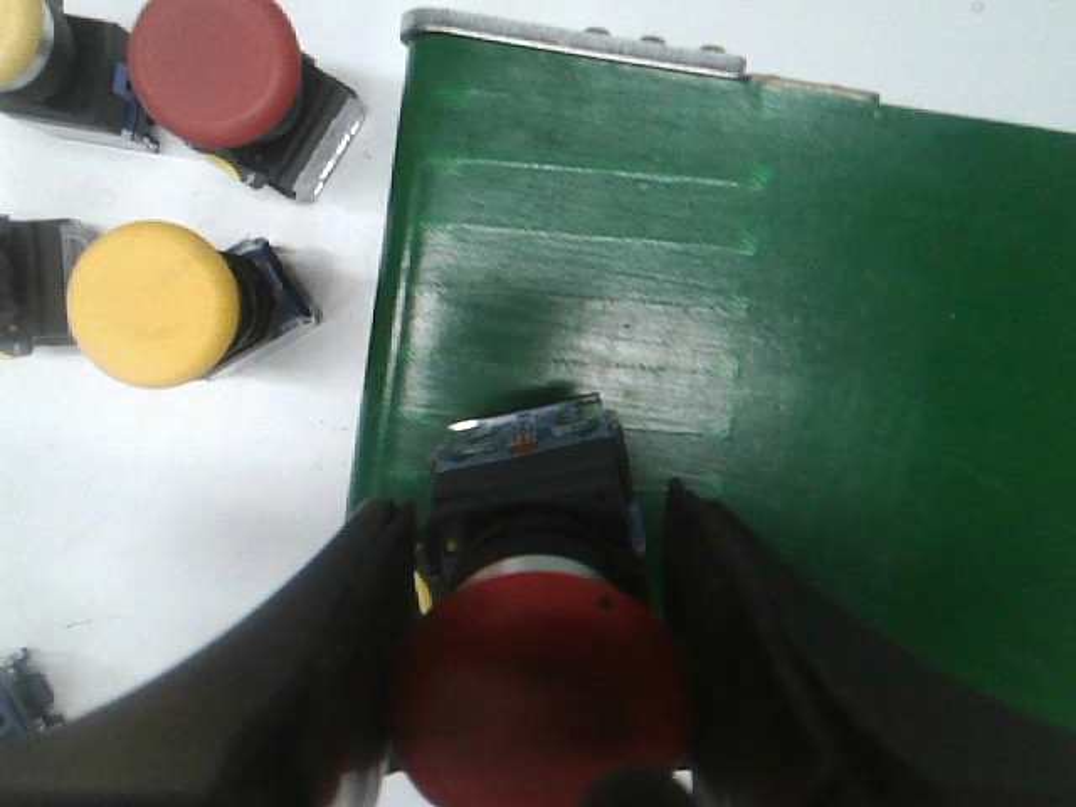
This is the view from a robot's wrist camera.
Work out how far the yellow button @ <152, 295> is from the camera's viewpoint.
A. 271 mm
B. 189 mm
B.
How broad is the yellow button @ <152, 295>?
A. 80 mm
B. 38 mm
C. 170 mm
D. 18 mm
B.
